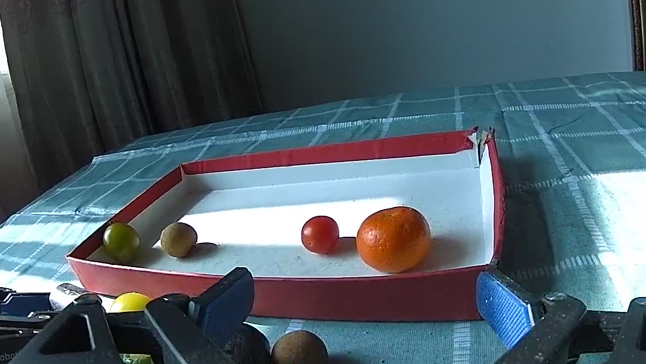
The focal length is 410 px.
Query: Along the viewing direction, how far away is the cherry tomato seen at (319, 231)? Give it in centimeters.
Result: 27.6 centimeters
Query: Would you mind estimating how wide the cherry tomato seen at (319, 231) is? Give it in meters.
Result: 0.026 meters
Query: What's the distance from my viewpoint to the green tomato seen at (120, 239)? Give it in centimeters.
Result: 29.8 centimeters
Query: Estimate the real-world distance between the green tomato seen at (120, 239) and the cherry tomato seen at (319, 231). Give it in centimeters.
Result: 17.6 centimeters
